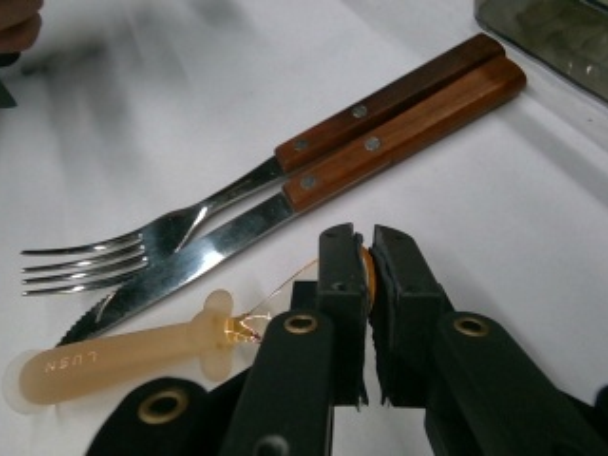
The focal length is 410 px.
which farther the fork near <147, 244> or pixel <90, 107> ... pixel <90, 107>
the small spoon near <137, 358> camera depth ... 0.11m
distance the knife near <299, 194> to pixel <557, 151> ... 0.09m
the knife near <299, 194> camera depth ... 0.15m
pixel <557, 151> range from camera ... 0.14m
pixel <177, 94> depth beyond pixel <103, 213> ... 0.03m
